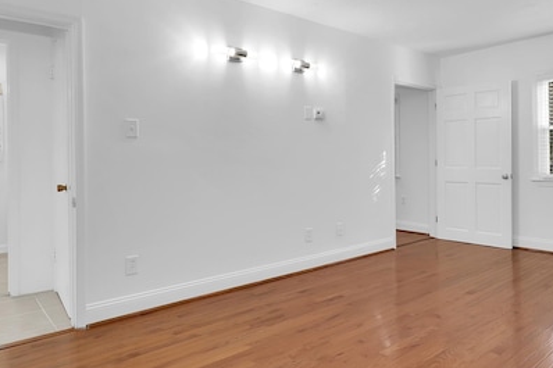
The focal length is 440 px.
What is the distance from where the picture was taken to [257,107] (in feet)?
13.4

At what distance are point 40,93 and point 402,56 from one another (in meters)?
4.09

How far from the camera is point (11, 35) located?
3.78m

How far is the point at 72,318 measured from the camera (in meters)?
3.25

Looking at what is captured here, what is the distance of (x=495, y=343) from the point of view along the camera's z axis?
9.05 ft

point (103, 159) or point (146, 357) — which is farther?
point (103, 159)

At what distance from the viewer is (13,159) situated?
3.91 metres

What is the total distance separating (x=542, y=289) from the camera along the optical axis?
3.80m

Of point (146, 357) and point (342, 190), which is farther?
point (342, 190)

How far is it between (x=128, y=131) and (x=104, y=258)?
94cm

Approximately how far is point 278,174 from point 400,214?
11.0 ft

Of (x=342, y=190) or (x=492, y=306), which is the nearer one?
(x=492, y=306)

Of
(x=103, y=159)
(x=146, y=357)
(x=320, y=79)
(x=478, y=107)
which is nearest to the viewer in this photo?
(x=146, y=357)

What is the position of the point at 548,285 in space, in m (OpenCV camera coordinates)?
(2.45, 0.91, 3.91)

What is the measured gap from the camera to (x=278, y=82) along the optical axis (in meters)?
4.24

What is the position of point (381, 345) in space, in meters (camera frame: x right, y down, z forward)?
(0.66, 1.00, 2.81)

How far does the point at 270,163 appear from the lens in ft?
13.8

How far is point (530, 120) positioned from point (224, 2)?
155 inches

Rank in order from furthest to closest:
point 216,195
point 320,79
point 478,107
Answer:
point 478,107
point 320,79
point 216,195

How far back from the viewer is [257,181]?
13.5 feet

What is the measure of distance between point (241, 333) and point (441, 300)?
1672 millimetres

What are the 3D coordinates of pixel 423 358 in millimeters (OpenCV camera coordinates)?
(855, 1010, 2597)

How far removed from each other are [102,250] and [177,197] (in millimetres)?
671
